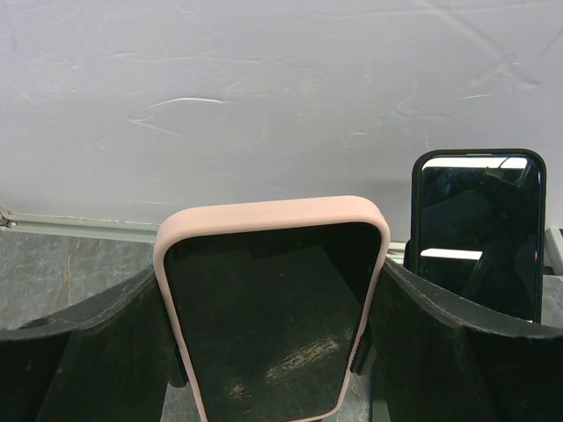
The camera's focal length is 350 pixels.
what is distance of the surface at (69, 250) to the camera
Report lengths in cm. 40.7 cm
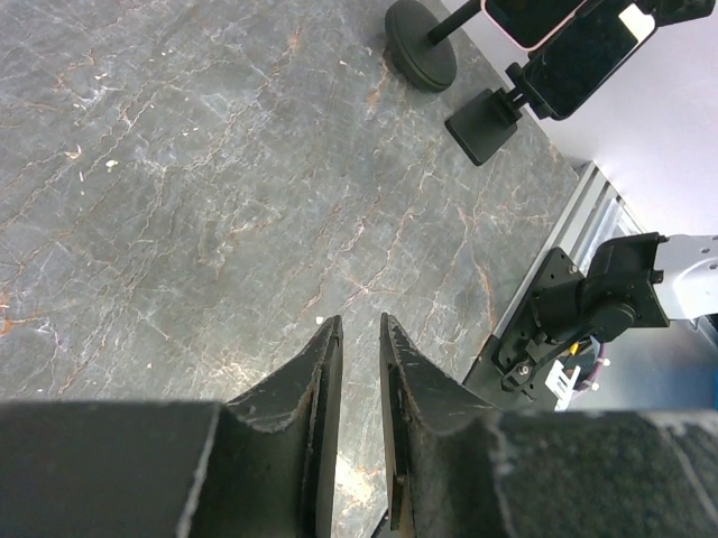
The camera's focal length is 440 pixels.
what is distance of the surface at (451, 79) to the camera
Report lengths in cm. 53.2 cm
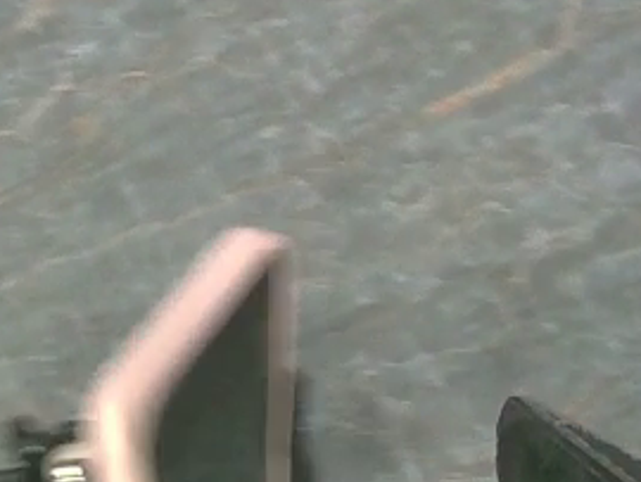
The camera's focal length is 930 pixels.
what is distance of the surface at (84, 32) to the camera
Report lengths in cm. 52.1 cm
